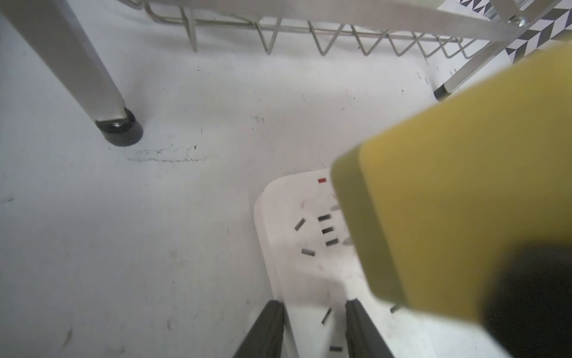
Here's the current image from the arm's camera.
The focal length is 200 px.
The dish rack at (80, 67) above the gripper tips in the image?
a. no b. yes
b.
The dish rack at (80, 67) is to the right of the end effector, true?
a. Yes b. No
b.
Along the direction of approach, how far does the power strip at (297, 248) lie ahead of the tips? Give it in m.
0.013 m.
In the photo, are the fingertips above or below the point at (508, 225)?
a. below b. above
a.
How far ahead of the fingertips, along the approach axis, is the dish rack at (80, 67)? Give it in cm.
1.3 cm.
